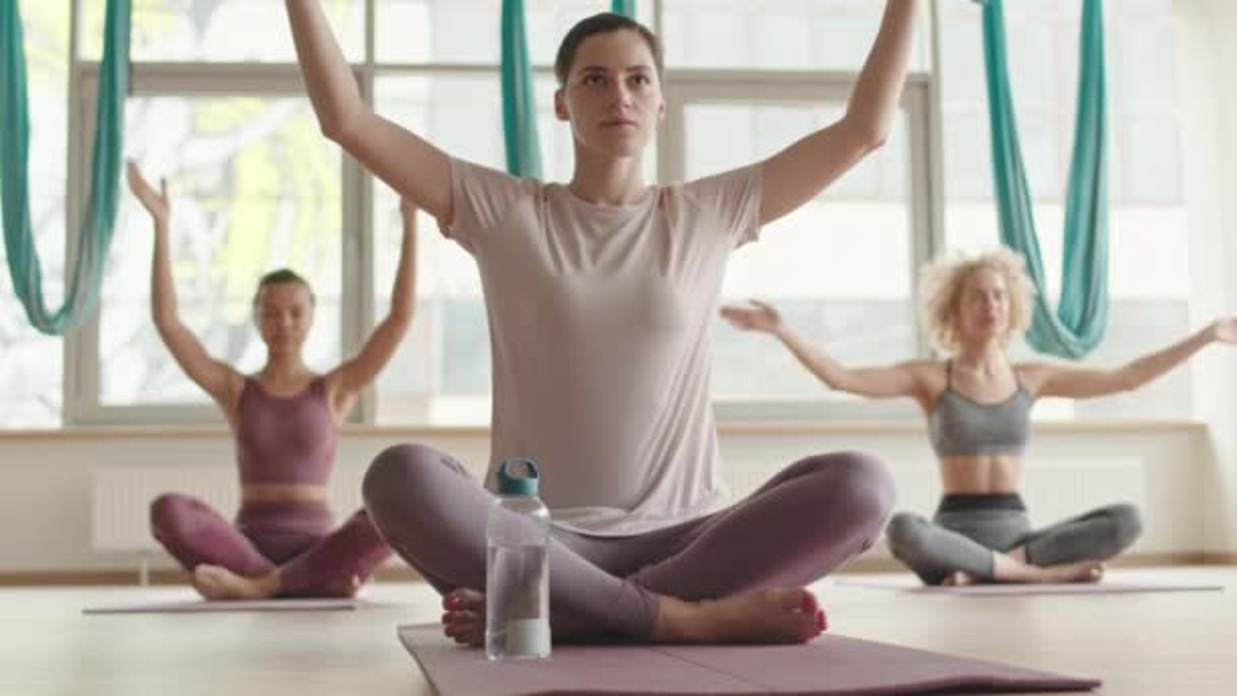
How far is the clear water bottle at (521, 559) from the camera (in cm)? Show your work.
Edges: (518, 457), (518, 659)
Real size: about 23.5 cm
Size in the image = 659 - 457 = 202 px
Focal length: about 1560 px
Distance from the camera = focal length * real size / size in the image = 1560 * 23.5 / 202 = 181.5 cm
